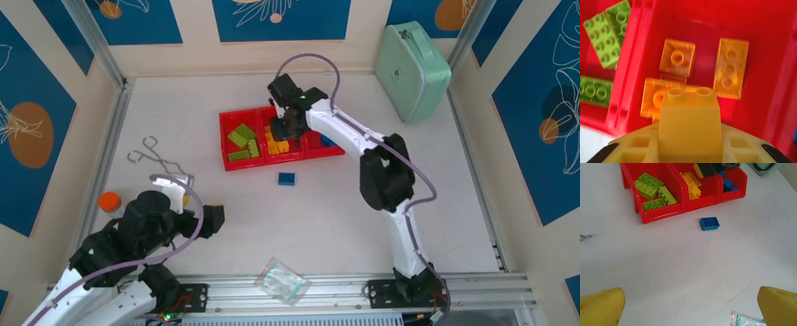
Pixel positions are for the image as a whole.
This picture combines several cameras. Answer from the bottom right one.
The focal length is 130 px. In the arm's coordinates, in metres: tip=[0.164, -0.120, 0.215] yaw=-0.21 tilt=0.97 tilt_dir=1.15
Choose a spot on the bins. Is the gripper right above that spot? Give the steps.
Bins: at (665, 215)
Going straight down, the gripper lands at: (661, 307)
Offset right in the picture ≈ -0.015 m (measured in the arm's xy plane; from this camera angle, the point appears right of the landing spot)
Offset up in the picture ≈ 0.203 m
Picture right, in the arm's axes = (cos(yaw), sin(yaw)) = (cos(-0.21), sin(-0.21)) = (0.978, -0.208)
Picture up, in the arm's axes = (-sin(yaw), cos(yaw)) = (0.208, 0.978)
Move = offset right · picture right + offset up · picture up = -0.015 · (0.978, -0.208) + 0.203 · (0.208, 0.978) = (0.028, 0.202) m
New position = tip + move = (0.164, -0.120) + (0.028, 0.202) = (0.192, 0.082) m
Distance to move = √(0.028² + 0.202²) = 0.204 m
Lined up (within 0.02 m)? 0.204 ≥ 0.02, so no
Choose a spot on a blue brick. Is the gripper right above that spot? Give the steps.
Blue brick: at (709, 223)
Going straight down, the gripper lands at: (661, 307)
Offset right in the picture ≈ 0.108 m
Offset up in the picture ≈ 0.211 m
Picture right, in the arm's axes = (cos(yaw), sin(yaw)) = (cos(-0.21), sin(-0.21)) = (0.978, -0.208)
Picture up, in the arm's axes = (-sin(yaw), cos(yaw)) = (0.208, 0.978)
Move = offset right · picture right + offset up · picture up = 0.108 · (0.978, -0.208) + 0.211 · (0.208, 0.978) = (0.150, 0.184) m
New position = tip + move = (0.164, -0.120) + (0.150, 0.184) = (0.314, 0.064) m
Distance to move = √(0.150² + 0.184²) = 0.237 m
Lined up (within 0.02 m)? 0.237 ≥ 0.02, so no
